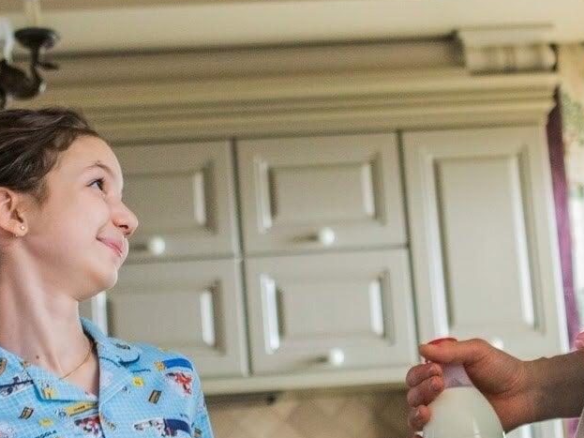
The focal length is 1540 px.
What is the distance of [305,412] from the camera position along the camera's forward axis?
4.52 meters

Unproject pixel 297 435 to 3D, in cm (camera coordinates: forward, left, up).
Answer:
(450, -2, -63)

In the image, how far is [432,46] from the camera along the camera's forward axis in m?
4.55

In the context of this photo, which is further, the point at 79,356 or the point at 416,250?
the point at 416,250

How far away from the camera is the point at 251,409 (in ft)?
14.8

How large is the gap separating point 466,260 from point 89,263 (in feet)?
9.63

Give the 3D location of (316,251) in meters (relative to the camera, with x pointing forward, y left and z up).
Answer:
(4.26, -0.07, -0.09)

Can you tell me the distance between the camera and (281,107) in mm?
4317

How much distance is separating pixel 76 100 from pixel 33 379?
2.97m

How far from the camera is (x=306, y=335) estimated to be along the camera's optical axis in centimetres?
421

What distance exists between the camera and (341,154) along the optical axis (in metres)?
4.33

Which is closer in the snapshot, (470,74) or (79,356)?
(79,356)

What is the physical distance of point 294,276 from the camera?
4.24 metres

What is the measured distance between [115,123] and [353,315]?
849mm

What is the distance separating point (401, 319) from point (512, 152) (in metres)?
0.59

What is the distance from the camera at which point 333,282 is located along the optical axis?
14.0 feet

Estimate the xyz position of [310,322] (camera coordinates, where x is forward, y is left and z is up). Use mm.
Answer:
(4222, -51, -283)

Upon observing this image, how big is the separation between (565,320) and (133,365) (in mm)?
3118

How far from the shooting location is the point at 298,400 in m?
4.49

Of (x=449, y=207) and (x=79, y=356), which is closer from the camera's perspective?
(x=79, y=356)

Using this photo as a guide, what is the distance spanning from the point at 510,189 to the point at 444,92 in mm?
333
